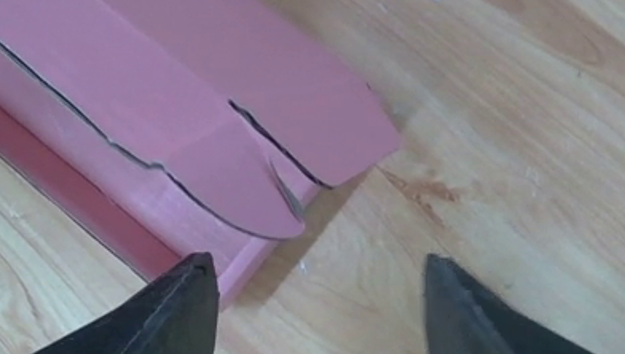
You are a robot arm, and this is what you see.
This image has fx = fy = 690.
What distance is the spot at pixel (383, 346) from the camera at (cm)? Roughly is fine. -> The camera sees the spot at pixel (383, 346) at a depth of 21 cm.
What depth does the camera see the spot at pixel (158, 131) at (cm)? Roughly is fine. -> Looking through the camera, the spot at pixel (158, 131) is about 10 cm away.
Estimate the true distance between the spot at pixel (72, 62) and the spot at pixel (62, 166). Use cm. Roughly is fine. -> A string stretched from the spot at pixel (72, 62) to the spot at pixel (62, 166) would measure 14 cm.
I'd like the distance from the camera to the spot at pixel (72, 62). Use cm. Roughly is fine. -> The camera sees the spot at pixel (72, 62) at a depth of 10 cm.
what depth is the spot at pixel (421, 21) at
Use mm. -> The spot at pixel (421, 21) appears at a camera distance of 208 mm.
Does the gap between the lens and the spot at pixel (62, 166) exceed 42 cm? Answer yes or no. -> no
